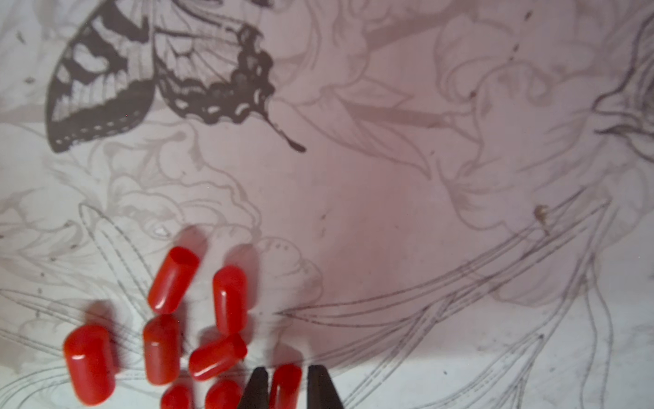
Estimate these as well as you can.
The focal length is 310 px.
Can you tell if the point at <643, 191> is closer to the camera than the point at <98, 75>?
No
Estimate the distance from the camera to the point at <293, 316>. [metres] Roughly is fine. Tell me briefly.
About 0.10 m.
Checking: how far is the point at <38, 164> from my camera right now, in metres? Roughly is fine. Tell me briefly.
Close to 0.08 m.
